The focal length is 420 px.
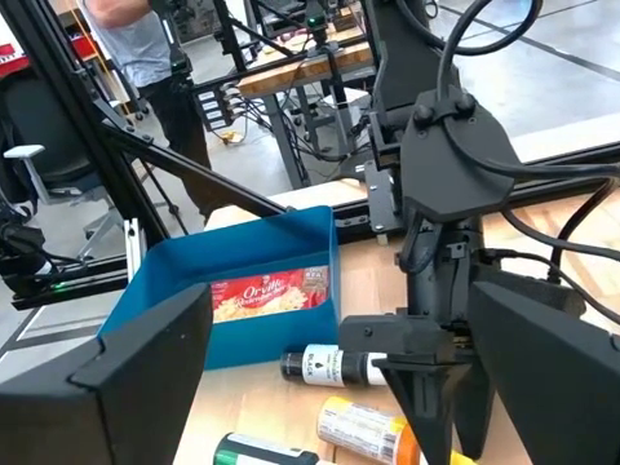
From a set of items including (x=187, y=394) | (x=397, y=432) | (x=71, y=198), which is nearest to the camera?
(x=187, y=394)

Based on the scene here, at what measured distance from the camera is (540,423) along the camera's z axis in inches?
3.18

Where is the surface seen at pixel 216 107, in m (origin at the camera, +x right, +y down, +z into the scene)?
(-0.418, -0.556, 1.863)

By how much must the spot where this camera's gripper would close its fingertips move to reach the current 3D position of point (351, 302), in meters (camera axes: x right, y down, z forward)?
(0.036, 0.059, 0.352)

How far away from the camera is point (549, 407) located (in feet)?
0.256

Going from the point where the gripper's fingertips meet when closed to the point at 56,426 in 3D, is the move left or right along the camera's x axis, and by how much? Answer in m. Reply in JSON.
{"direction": "left", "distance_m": 0.040}

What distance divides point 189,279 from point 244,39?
2.293 m

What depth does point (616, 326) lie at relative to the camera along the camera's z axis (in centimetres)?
34.8

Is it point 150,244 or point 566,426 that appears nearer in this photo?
point 566,426

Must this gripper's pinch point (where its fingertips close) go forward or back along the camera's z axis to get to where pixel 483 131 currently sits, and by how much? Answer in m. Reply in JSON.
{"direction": "forward", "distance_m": 0.130}

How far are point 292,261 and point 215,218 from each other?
247mm

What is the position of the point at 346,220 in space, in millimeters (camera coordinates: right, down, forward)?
(48, -16, 559)

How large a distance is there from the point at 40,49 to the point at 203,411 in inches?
16.42

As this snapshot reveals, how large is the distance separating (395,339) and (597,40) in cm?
399.6

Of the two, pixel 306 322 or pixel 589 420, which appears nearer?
pixel 589 420

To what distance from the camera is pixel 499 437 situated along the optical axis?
0.992 ft

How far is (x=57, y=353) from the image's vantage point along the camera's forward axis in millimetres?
1972

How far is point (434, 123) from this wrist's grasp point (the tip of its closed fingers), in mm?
173

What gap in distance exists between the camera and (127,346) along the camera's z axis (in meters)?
0.070

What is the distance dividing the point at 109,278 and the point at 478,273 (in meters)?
0.551

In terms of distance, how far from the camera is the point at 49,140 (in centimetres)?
232.1

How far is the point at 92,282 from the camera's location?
25.31 inches

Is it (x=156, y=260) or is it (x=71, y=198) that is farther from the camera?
(x=71, y=198)

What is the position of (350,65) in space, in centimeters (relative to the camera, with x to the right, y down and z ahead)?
(15.6, -64.4, 161.1)

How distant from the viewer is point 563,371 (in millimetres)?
74

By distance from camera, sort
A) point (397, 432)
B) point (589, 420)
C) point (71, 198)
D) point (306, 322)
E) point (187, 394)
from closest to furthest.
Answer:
point (589, 420)
point (187, 394)
point (397, 432)
point (306, 322)
point (71, 198)

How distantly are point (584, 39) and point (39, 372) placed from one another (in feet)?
13.843
